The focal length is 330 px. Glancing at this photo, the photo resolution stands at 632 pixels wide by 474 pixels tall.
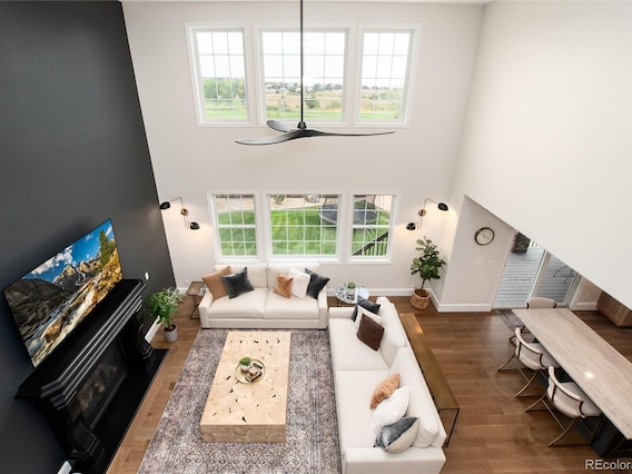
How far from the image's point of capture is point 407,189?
5.89 meters

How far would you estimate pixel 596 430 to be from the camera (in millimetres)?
3848

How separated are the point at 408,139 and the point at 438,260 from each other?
2.22m

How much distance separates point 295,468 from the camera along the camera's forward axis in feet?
11.6

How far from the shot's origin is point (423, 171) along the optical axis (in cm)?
577

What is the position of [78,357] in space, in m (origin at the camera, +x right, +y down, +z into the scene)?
(-2.35, 1.19, 3.13)

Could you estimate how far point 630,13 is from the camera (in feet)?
8.79

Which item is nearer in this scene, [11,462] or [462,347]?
[11,462]

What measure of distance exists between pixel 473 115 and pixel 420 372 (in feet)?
12.6

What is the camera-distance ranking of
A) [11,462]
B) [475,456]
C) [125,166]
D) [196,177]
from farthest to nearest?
[196,177] → [125,166] → [475,456] → [11,462]

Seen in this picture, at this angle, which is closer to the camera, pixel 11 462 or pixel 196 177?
pixel 11 462

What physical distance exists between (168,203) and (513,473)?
19.2 feet

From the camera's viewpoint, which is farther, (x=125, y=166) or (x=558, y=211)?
(x=125, y=166)

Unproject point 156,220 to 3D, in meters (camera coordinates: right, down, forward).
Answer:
(-2.82, -0.29, 5.64)

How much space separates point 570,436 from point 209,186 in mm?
6113

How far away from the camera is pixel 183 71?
4.93 m

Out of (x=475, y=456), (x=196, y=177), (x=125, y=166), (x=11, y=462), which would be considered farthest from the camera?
(x=196, y=177)

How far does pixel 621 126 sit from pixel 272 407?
14.0ft

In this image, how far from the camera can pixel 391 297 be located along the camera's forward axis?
6690mm

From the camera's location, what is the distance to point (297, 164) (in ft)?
18.5

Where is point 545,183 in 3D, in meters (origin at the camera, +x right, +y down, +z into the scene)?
(2.42, -0.57, 3.58)

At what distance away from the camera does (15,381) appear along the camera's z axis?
2.79 meters

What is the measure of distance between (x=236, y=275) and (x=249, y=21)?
12.9 ft
